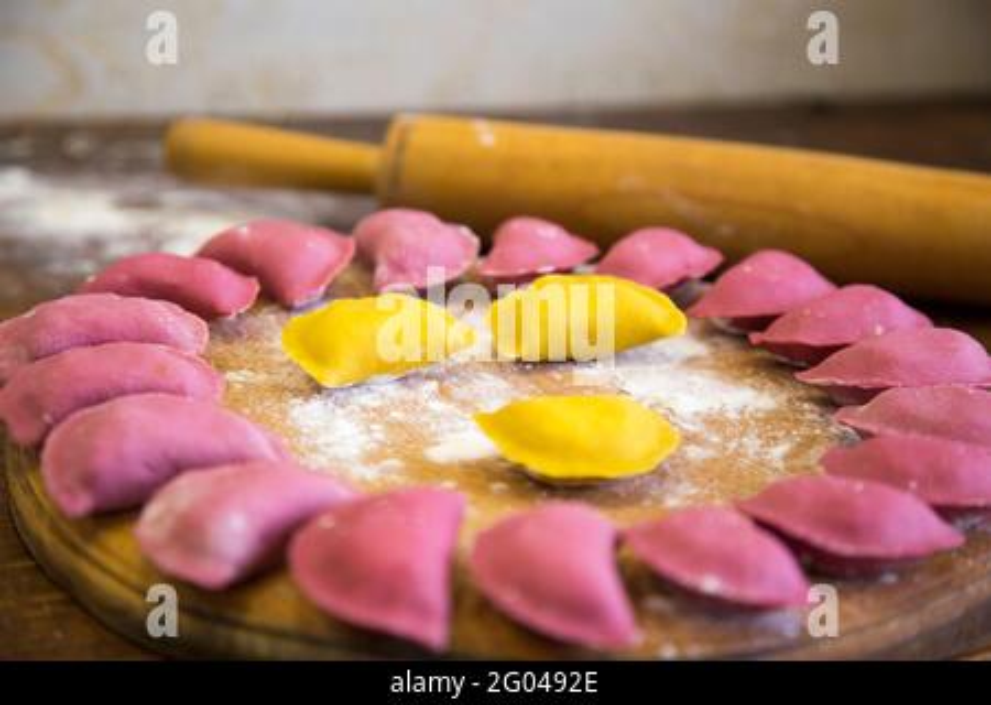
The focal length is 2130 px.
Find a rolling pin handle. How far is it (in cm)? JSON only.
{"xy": [269, 157], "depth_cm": 102.1}
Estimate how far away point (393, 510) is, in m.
0.62
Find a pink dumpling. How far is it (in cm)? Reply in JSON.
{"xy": [144, 450], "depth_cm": 65.8}
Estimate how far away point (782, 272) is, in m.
0.83
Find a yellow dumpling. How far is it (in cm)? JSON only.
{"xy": [580, 437], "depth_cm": 68.7}
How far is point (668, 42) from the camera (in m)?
1.35
